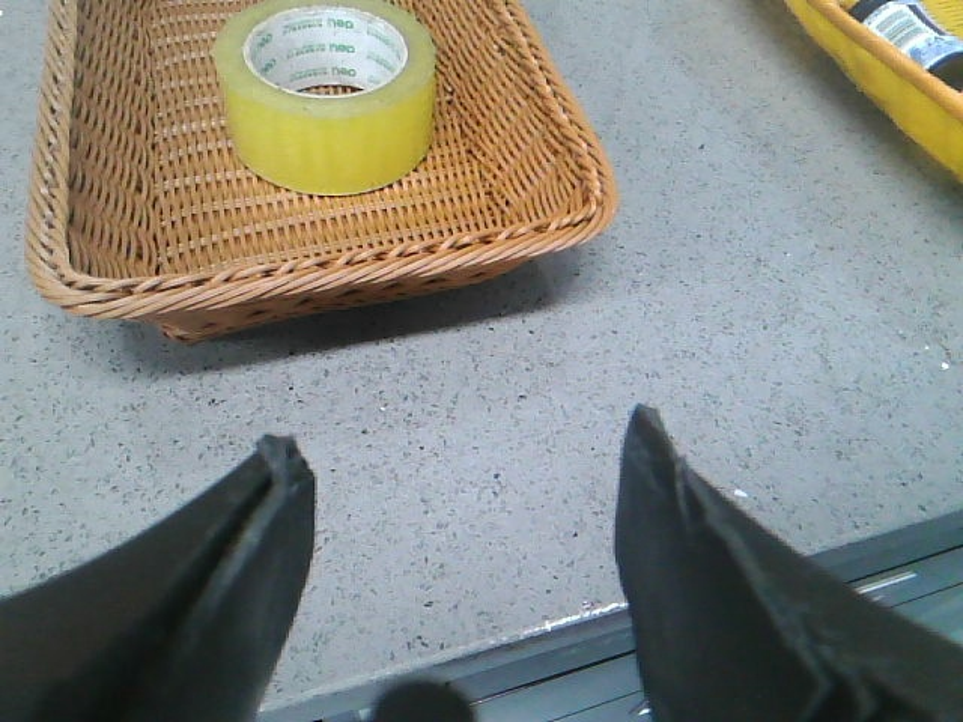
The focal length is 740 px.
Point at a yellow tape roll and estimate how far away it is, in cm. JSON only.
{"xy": [306, 142], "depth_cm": 35.6}
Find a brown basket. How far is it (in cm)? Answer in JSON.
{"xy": [152, 226], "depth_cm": 36.4}
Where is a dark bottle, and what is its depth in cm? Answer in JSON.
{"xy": [905, 23], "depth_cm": 45.8}
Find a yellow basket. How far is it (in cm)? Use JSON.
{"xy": [924, 106], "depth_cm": 41.2}
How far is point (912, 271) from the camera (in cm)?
40.3
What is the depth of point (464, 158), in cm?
41.5
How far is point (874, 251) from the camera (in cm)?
41.0
